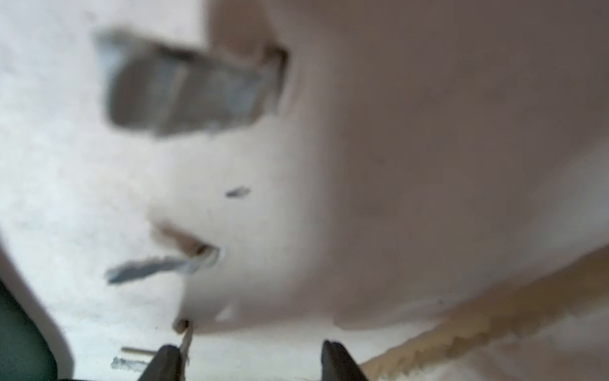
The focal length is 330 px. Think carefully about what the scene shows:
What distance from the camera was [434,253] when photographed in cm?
7.6

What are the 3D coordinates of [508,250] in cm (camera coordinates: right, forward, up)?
(4.0, 7.7, -1.1)

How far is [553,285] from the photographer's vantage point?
0.278 ft

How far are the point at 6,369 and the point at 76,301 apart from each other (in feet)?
0.116

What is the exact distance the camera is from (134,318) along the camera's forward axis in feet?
0.307

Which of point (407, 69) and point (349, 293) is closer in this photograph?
point (407, 69)

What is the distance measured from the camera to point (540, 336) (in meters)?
0.091

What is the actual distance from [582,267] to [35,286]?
12.6cm

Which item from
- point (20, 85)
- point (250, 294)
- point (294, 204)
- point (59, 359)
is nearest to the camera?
point (20, 85)

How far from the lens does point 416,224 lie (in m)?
0.067

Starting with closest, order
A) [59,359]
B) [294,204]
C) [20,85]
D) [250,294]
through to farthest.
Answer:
[20,85], [294,204], [250,294], [59,359]

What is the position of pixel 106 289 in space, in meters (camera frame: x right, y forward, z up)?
(-0.051, 0.080, -0.024)

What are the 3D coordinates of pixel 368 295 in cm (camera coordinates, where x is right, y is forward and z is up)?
(1.5, 8.9, -2.4)

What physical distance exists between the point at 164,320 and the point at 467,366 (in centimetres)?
8.6

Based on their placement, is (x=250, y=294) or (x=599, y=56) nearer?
(x=599, y=56)

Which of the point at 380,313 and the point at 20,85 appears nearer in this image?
the point at 20,85

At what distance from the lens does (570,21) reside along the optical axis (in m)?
0.041

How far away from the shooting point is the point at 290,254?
7.2 cm

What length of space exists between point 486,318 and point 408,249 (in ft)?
0.128

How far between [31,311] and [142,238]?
59 millimetres

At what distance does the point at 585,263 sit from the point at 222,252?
0.245 feet

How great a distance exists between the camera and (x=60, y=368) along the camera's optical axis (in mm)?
126

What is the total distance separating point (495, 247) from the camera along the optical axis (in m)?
0.075
